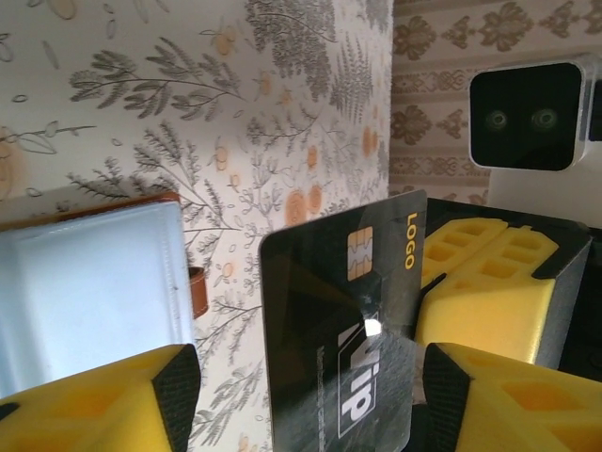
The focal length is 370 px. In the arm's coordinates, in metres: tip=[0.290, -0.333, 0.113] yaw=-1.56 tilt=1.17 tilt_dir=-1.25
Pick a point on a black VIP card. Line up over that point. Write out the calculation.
Black VIP card: pixel (341, 272)
Where the gripper would land: (311, 360)
Error right in the image ~ -0.007 m (as if seen from straight overhead; perspective puts the point's pixel right of the landing spot)
Error up in the image ~ 0.026 m
Image right, in the arm's axes = (cos(yaw), sin(yaw)) = (cos(-1.56), sin(-1.56)) = (0.011, -1.000)
Image up, in the arm's axes = (-sin(yaw), cos(yaw)) = (1.000, 0.011)
Move = error right * image right + error up * image up = -0.007 * (0.011, -1.000) + 0.026 * (1.000, 0.011) = (0.026, 0.007) m
Target = tip + move = (0.290, -0.333) + (0.026, 0.007) = (0.316, -0.326) m
Distance to move = sqrt(0.026**2 + 0.007**2) = 0.027 m
Lined up before the move (within 0.02 m)? 0.027 >= 0.02, so no
